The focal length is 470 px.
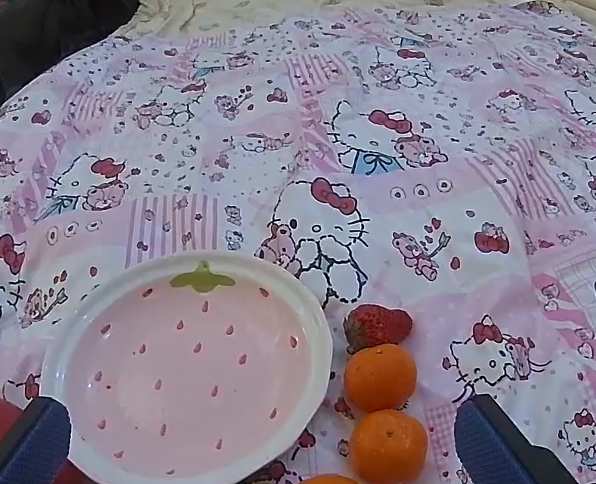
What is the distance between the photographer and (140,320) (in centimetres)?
34.2

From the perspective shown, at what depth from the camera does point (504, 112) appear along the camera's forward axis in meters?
0.495

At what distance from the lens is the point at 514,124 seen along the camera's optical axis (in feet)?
1.532

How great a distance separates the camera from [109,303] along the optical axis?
1.107ft

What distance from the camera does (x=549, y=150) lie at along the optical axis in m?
0.429

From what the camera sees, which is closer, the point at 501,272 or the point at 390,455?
the point at 390,455

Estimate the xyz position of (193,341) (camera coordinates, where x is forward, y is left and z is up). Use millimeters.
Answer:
(329, 76, -73)

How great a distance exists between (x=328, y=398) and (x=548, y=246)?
0.711ft

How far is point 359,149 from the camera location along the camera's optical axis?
462 mm

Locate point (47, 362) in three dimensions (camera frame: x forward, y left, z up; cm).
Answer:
(28.4, 17.4, -8.3)

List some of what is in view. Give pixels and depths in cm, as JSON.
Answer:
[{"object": "empty strawberry-patterned plate", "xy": [101, 325], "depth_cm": 32.8}]

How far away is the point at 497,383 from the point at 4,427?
29.9 centimetres

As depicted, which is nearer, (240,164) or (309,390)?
(309,390)

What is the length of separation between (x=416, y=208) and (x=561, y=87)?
36.1 centimetres

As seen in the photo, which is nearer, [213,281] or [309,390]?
[309,390]

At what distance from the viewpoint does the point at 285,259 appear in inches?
14.03

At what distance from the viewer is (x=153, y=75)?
2.277 feet

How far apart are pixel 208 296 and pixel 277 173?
154 mm
